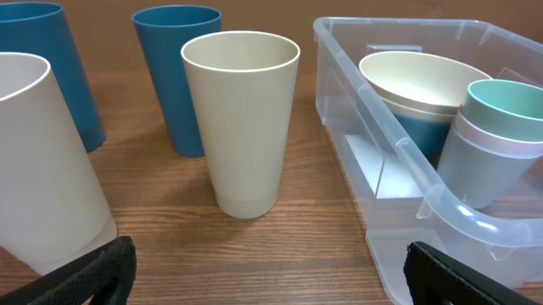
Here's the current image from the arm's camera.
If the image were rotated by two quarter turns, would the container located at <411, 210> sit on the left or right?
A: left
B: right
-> A: left
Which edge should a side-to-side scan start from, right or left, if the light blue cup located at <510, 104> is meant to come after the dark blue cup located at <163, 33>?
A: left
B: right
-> A: left
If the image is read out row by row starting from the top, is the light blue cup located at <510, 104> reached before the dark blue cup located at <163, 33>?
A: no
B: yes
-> A: no
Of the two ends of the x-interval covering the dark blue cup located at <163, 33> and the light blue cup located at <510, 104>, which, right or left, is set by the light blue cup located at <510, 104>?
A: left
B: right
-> B: right
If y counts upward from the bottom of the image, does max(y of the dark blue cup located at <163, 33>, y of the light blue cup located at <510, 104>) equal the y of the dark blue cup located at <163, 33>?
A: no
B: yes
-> B: yes
